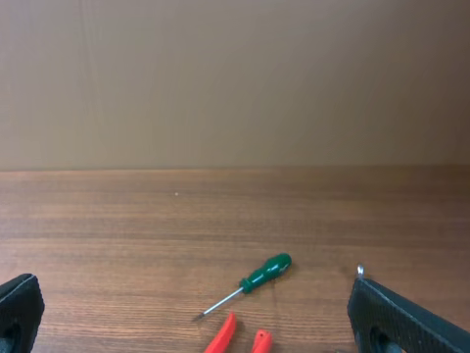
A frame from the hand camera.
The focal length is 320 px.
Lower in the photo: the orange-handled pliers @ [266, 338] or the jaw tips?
the orange-handled pliers @ [266, 338]
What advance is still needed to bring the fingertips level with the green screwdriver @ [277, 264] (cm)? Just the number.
21.2
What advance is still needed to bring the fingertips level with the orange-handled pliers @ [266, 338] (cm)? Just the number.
11.8
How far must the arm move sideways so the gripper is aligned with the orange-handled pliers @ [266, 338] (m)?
right 0.061
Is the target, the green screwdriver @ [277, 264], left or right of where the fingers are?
right
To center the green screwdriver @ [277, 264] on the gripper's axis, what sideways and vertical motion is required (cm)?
right 9.1, down 16.7
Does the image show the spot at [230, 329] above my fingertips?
no
